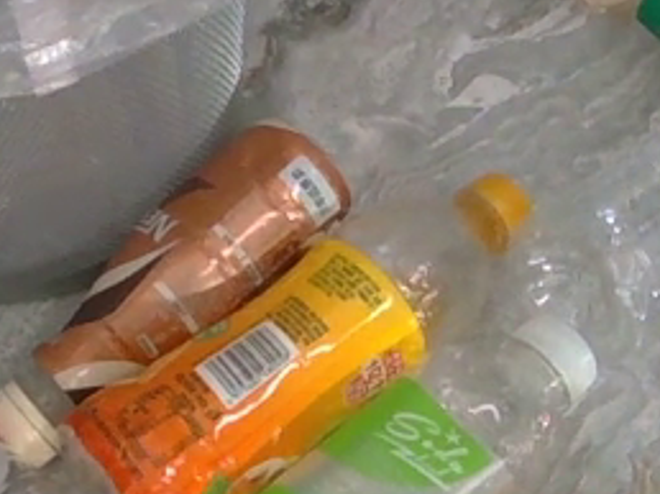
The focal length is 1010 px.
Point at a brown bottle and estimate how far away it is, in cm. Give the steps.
Pixel: (236, 223)
Endpoints: (3, 438), (318, 149)
Apparent span = √((318 - 3)² + (438 - 149)²) = 427 px
True span ≈ 16.0 cm
Depth = focal length · true span / apparent span = 1010 · 16.0 / 427 = 37.8 cm
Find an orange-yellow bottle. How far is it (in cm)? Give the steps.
Pixel: (195, 433)
Endpoints: (276, 283), (363, 403)
Apparent span = √((363 - 276)² + (403 - 283)²) = 148 px
True span ≈ 5.3 cm
Depth = focal length · true span / apparent span = 1010 · 5.3 / 148 = 36.2 cm
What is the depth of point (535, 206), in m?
0.45
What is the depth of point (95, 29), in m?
0.30
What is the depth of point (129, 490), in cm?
32.2
